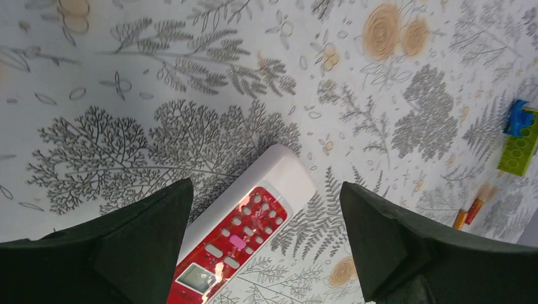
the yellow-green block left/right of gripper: Right
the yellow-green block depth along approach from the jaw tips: 17.6 cm
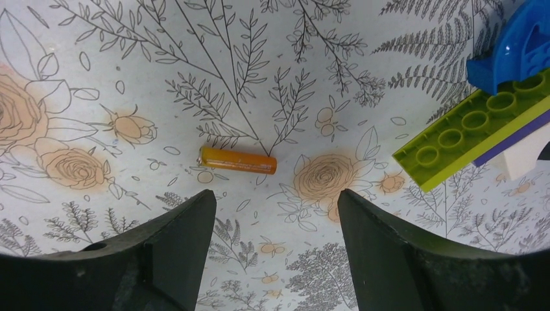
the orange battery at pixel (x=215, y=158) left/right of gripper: Left
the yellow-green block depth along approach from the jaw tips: 3.7 cm
